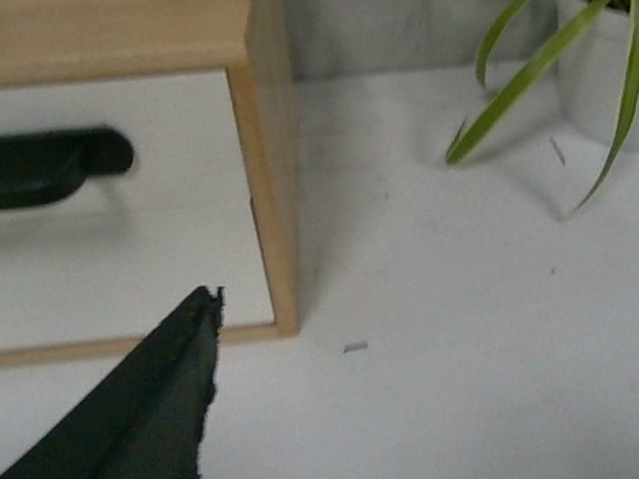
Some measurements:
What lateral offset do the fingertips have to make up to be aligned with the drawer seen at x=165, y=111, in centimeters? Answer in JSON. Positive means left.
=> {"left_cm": 10.5}
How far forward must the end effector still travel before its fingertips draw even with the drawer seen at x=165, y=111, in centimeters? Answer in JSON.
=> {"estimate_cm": 21.0}
